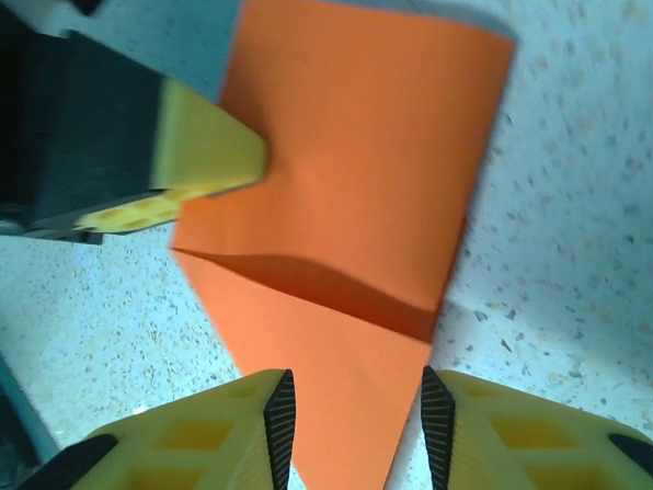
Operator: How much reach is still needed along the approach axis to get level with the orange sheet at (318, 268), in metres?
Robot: Close to 0.06 m.
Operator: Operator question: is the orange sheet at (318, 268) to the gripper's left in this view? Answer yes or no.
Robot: Yes
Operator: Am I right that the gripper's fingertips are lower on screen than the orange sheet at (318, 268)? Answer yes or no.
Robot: Yes.
